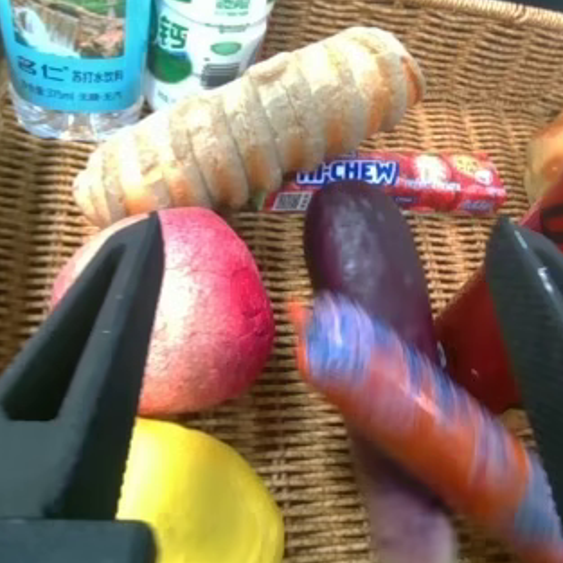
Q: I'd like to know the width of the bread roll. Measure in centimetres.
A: 4.2 centimetres
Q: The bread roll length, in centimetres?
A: 14.0 centimetres
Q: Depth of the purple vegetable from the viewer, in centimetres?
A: 22.8 centimetres
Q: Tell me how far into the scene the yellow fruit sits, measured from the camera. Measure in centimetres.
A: 15.6 centimetres
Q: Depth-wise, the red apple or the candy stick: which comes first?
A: The red apple
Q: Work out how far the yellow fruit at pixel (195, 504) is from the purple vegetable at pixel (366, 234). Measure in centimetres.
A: 11.9 centimetres
